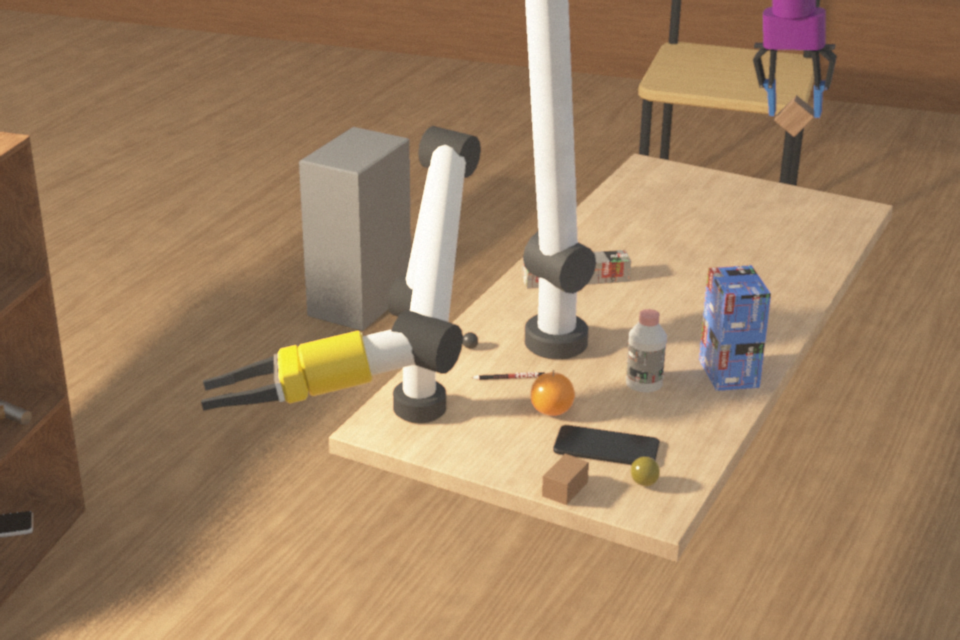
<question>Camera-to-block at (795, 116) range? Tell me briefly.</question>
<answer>The block at (795, 116) appears at a camera distance of 2.49m.</answer>
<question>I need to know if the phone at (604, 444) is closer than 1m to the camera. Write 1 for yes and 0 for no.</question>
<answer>0</answer>
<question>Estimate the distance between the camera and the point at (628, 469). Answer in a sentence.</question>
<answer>From where the picture was taken, the point at (628, 469) is about 2.03m away.</answer>
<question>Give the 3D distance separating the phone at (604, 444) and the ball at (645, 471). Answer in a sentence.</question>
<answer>Between the phone at (604, 444) and the ball at (645, 471), the distance is 0.11m.</answer>
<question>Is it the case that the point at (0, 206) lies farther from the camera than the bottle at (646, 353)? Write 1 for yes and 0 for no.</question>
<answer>1</answer>
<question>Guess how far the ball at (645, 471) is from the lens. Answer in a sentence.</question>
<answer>The camera's distance to the ball at (645, 471) comes out to 1.97m.</answer>
